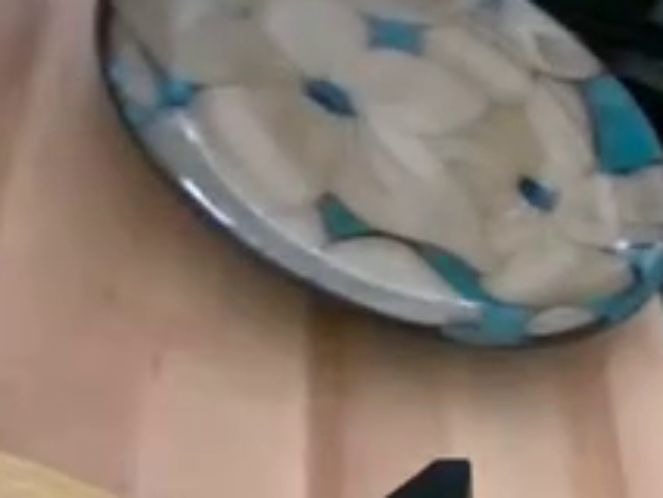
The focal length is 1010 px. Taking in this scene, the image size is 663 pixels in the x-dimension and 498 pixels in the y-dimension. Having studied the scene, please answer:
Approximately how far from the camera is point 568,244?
368mm

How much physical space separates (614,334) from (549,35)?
14.7 cm

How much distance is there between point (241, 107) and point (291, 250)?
72mm

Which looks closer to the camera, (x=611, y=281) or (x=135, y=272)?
(x=135, y=272)

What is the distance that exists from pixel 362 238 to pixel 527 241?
0.245 ft

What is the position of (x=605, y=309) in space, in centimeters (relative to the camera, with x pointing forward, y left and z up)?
(33.2, -9.3, -2.0)

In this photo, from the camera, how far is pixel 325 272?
0.997 feet

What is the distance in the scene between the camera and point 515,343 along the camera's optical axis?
31.6 centimetres

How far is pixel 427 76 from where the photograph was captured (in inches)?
16.44

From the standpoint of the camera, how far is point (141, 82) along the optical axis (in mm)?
322

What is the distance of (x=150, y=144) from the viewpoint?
1.016ft

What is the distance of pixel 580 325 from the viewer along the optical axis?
0.326 m

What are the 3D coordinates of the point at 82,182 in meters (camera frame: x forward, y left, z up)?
(0.323, 0.072, 0.019)

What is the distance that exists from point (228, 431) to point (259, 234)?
5.9cm

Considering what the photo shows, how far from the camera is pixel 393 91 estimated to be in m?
0.404

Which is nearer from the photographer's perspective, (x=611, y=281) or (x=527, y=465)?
(x=527, y=465)

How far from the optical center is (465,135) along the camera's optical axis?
0.401 metres

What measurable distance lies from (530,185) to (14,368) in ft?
0.668

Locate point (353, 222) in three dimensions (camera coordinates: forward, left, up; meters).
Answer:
(0.333, -0.008, 0.008)

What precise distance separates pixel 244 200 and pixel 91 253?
0.045 metres
